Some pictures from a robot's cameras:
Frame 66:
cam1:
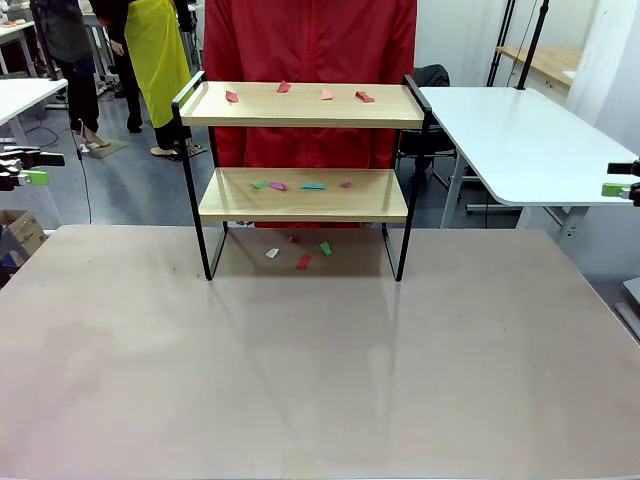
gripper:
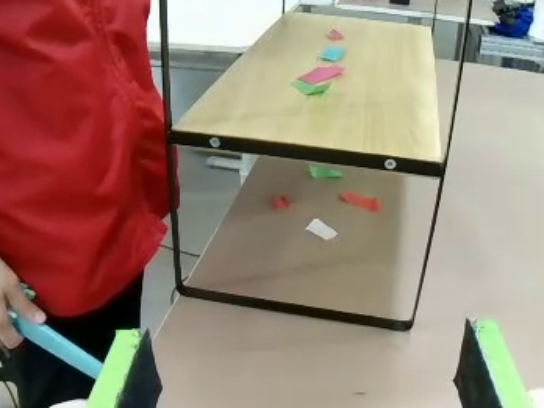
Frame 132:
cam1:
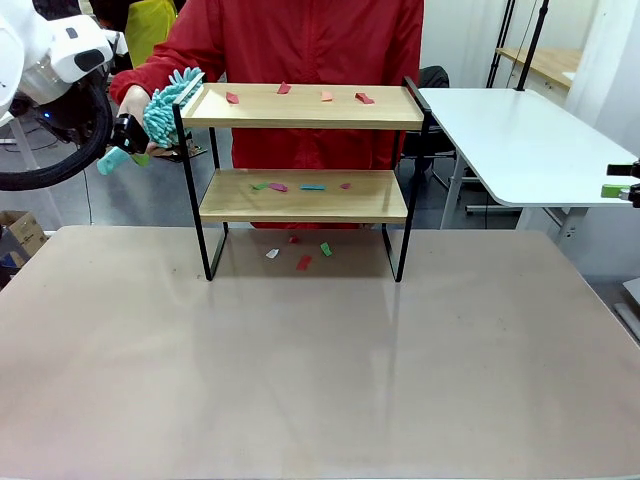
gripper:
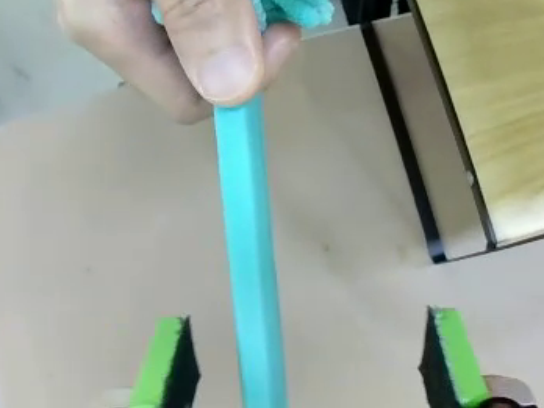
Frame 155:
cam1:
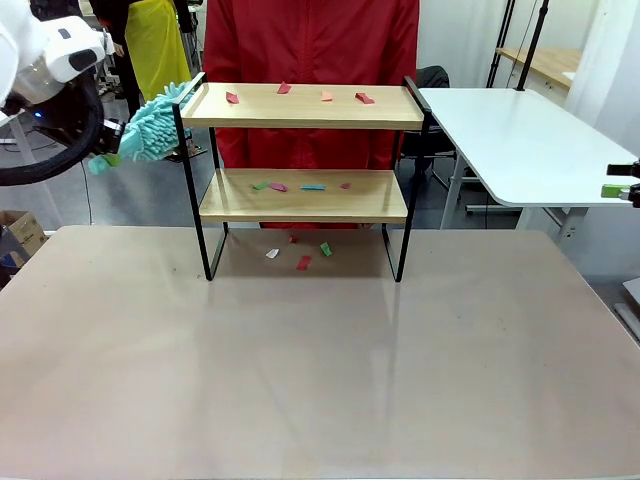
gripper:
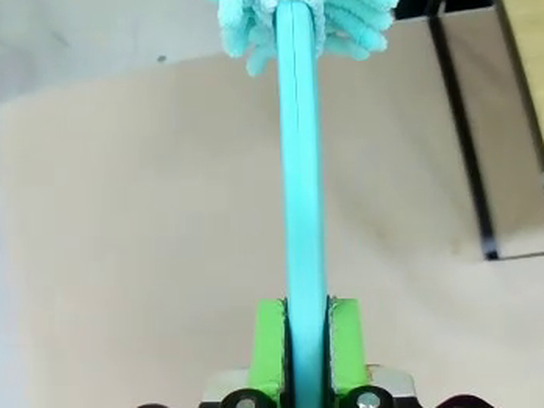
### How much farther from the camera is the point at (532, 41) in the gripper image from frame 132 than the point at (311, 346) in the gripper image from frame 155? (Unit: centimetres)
14.1

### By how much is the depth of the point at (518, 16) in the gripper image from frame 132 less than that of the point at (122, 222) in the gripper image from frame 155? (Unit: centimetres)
17.3

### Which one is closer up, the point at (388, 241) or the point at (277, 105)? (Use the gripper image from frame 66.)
point at (277, 105)

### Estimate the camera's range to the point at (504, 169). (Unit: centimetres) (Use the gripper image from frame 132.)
26.8

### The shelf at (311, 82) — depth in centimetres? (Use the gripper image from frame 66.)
50.3

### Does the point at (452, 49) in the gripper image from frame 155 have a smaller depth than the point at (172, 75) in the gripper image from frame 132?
no

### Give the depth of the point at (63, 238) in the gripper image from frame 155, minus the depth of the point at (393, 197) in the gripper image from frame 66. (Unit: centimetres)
-19.4

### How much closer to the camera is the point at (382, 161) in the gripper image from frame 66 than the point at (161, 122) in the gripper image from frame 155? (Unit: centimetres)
6.9

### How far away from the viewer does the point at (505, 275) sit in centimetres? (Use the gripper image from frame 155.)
41.0

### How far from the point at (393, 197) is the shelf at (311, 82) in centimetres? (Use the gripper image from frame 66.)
20.8

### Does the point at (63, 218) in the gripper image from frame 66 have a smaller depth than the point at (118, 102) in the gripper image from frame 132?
no

